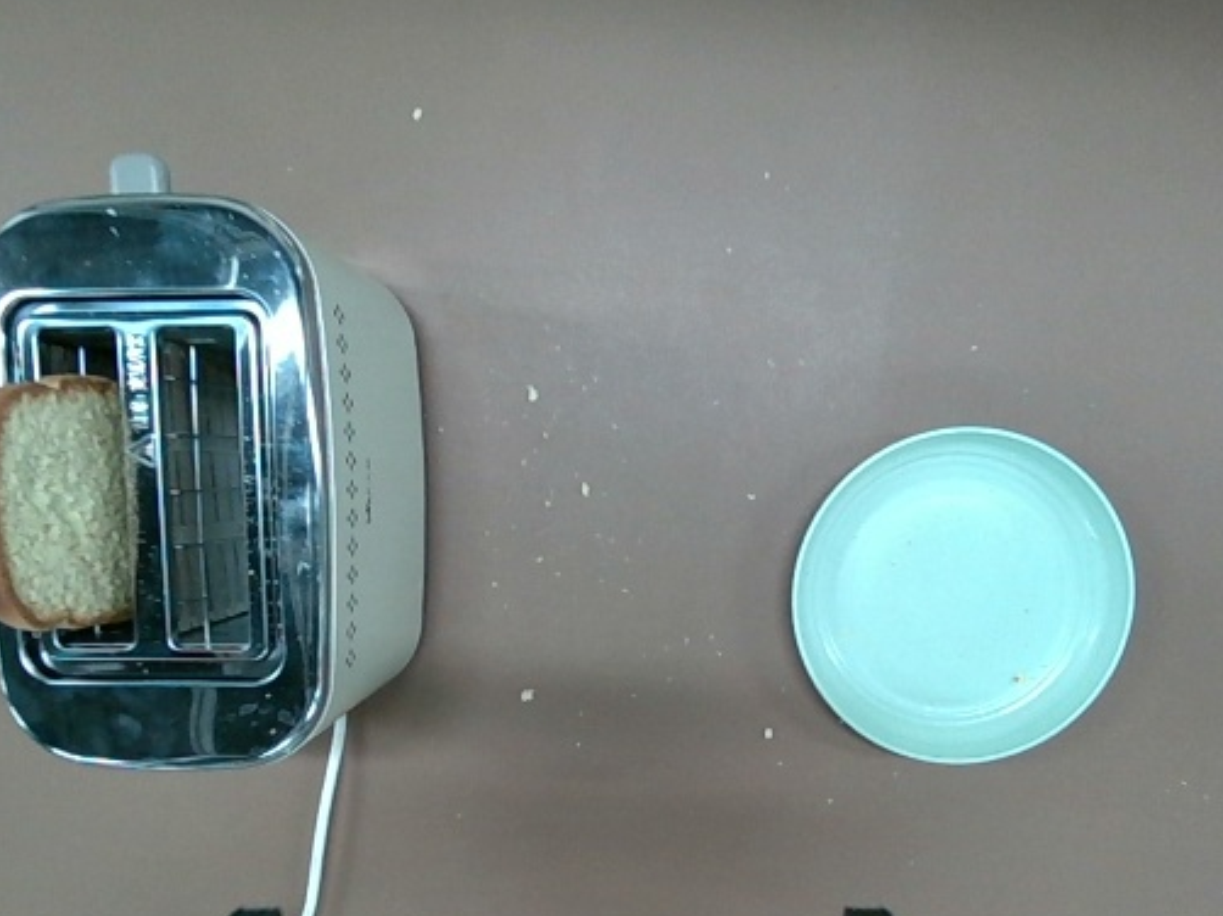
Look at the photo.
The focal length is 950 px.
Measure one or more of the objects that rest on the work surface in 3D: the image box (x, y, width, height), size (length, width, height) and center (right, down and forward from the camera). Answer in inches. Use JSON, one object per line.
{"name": "light turquoise plate", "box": [792, 426, 343, 337], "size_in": [7.6, 7.6, 0.6], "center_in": [8.1, 3.2, 21.8]}

